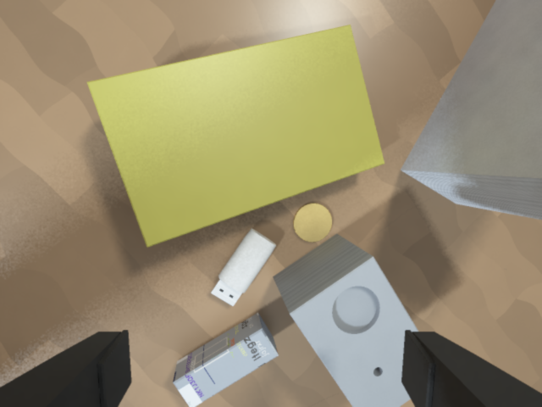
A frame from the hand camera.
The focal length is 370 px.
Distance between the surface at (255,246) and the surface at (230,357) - 6 cm
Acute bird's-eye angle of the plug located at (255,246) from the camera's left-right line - 55 deg
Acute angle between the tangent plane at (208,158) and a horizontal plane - 11 deg
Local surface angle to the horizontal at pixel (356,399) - 0 deg
